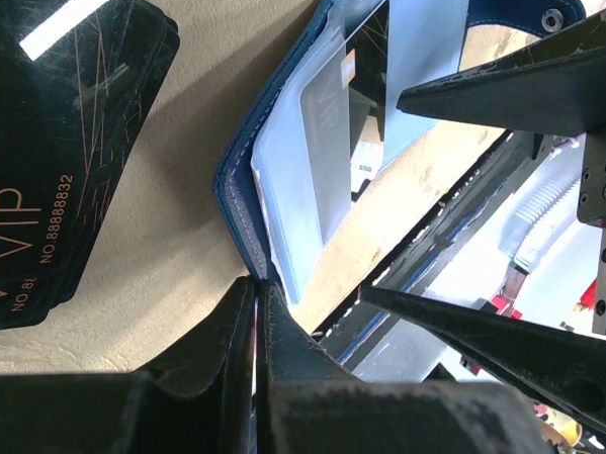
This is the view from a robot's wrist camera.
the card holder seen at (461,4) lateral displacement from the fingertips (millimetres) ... 83 right
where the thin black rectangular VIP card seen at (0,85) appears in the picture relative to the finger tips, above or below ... above
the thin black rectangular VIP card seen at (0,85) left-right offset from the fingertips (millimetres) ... 44 left
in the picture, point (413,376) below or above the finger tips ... below
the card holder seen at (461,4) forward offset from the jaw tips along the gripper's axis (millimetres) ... 101
